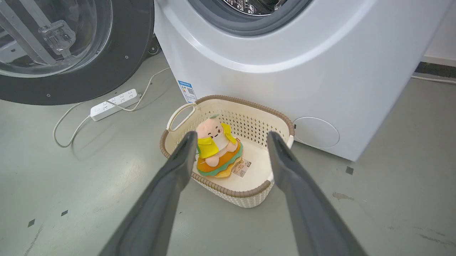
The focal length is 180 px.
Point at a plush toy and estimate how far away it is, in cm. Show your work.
Pixel: (219, 147)
Edge pixels: (219, 120), (219, 177)
Apparent span = 177 - 120 = 57 px
Physical span ≈ 15.3 cm
Depth = focal length × physical span / apparent span = 180 × 15.3 / 57 = 48.3 cm
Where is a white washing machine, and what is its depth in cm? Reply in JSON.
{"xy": [317, 58], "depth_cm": 30.9}
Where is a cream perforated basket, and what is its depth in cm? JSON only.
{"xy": [252, 119], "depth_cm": 49.9}
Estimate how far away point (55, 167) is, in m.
0.675
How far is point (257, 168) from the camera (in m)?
0.499
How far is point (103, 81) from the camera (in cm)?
45.3
